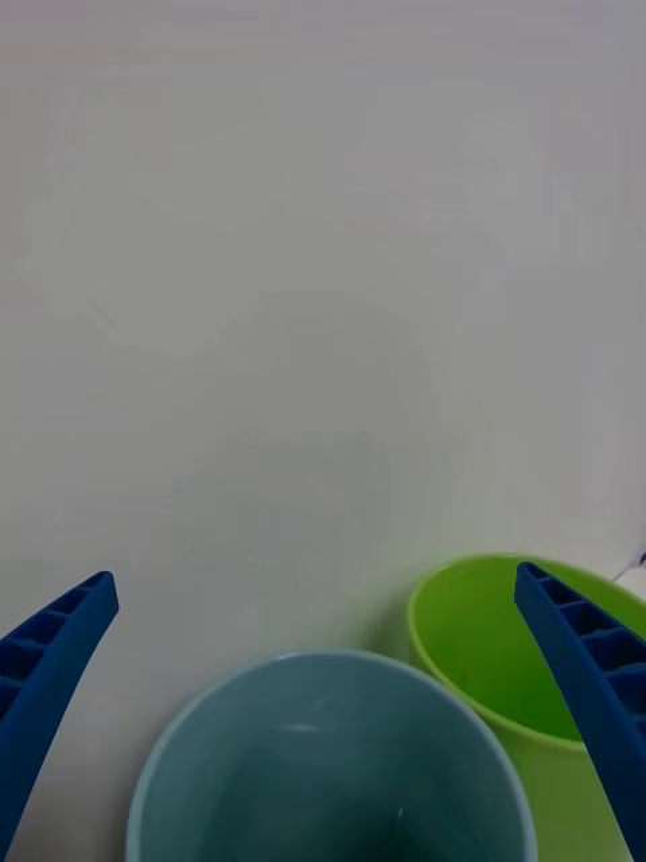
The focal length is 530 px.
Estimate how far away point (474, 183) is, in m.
0.318
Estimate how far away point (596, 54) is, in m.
0.357
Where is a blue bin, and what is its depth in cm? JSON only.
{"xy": [331, 763], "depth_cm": 30.7}
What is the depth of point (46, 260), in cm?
18.7
